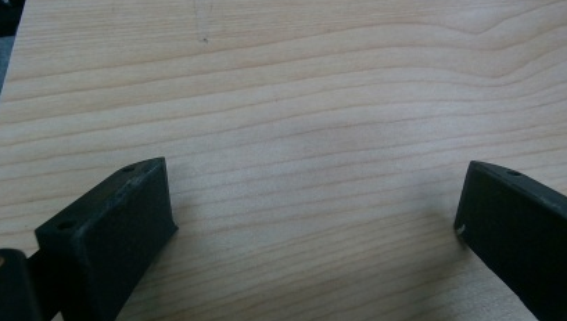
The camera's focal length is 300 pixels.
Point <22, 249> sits 9.7 cm from the camera.
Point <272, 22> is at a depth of 13.8 cm.
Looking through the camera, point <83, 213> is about 6.1 cm away.
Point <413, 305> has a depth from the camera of 9.0 cm.
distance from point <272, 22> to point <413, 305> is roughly 12.6 cm
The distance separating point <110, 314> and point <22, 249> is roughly 5.7 cm.
